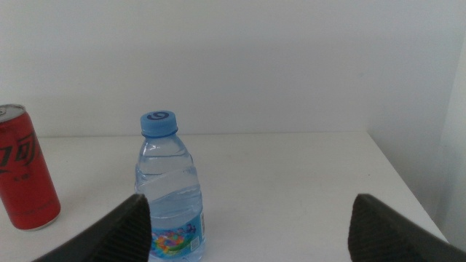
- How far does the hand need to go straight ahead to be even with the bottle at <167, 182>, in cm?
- 17.2 cm more.
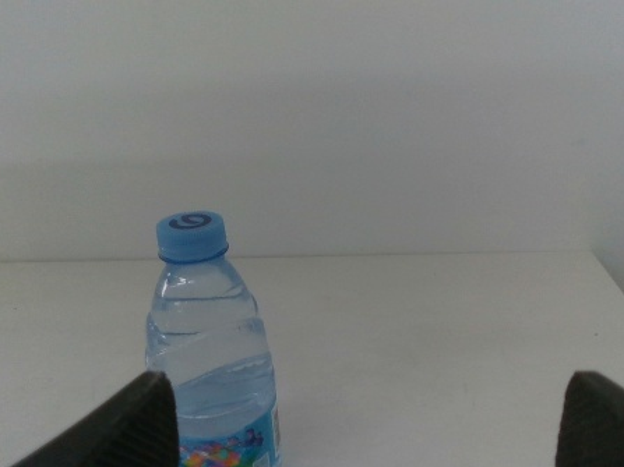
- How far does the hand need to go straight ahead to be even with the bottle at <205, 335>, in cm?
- 17.3 cm more.
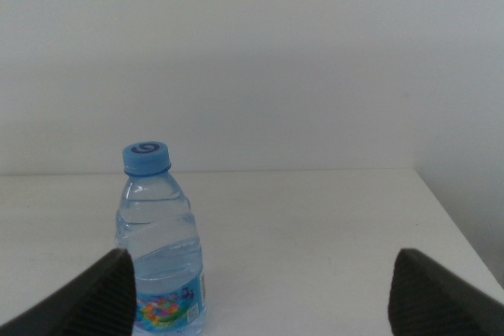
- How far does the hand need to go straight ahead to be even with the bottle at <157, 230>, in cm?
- 17.2 cm more.
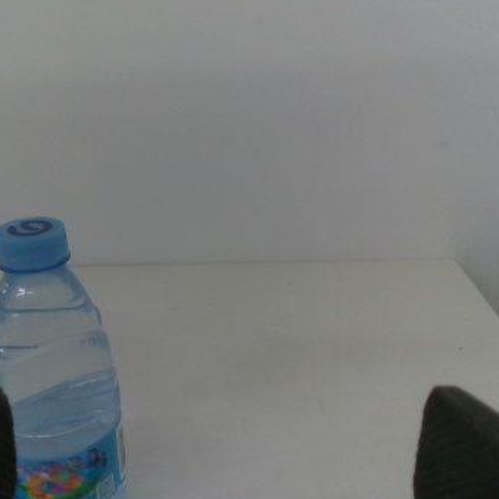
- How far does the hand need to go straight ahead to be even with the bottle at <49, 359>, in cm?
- 17.1 cm more.
